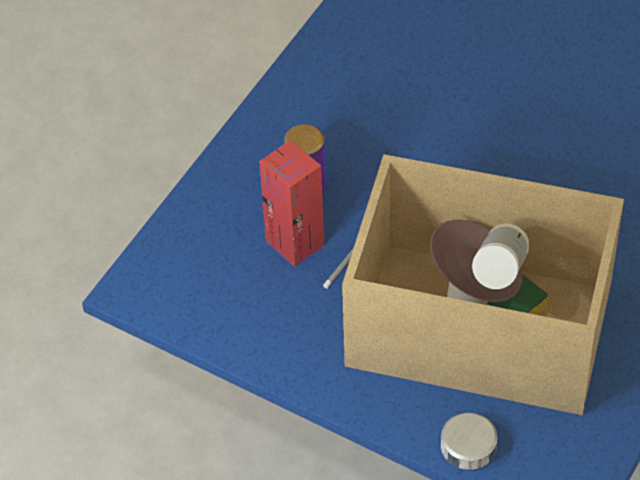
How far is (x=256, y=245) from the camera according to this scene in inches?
129.18

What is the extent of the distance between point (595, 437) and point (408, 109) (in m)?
0.727

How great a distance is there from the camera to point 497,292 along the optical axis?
10.094ft

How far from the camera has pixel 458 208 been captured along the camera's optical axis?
314.3 centimetres

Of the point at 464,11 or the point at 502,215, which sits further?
the point at 464,11

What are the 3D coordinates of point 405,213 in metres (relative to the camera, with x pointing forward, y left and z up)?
(3.189, -0.138, 0.043)

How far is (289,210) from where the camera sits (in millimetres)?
3138

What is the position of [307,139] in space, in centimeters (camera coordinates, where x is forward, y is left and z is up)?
(325.9, 2.1, 16.6)

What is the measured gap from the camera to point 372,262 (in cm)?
311.7

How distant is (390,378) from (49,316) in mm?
1067

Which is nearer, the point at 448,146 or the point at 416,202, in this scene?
the point at 416,202

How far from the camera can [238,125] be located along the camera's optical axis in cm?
344.3

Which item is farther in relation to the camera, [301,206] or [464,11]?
[464,11]

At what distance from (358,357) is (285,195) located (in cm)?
28.0

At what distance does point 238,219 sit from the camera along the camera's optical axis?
10.878 feet

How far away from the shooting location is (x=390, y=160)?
122.02 inches

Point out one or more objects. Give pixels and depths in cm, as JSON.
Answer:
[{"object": "can", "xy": [469, 441], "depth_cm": 299.8}, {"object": "bottle", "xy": [501, 256], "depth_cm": 297.0}]

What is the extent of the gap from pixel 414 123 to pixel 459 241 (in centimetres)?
37.8
